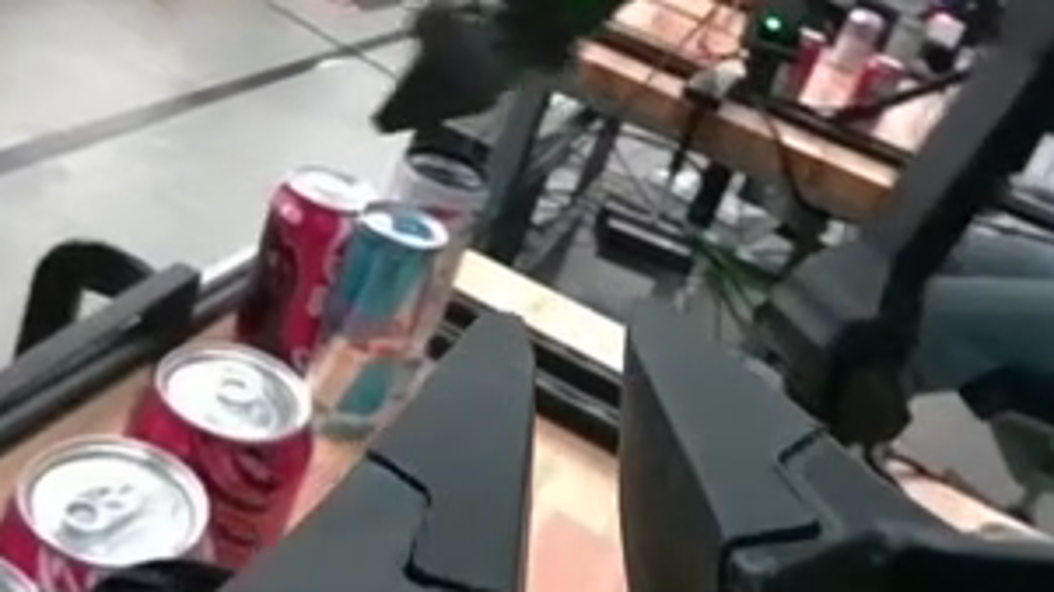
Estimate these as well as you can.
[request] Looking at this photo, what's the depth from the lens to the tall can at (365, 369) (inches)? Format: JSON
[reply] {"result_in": 26.0}
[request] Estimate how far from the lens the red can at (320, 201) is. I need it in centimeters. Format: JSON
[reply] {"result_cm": 66.6}
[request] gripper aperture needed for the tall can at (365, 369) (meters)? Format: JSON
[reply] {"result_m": 0.057}
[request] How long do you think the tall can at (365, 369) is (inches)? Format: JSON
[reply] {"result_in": 5.6}
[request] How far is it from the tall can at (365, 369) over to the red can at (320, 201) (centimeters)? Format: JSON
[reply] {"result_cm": 10.1}
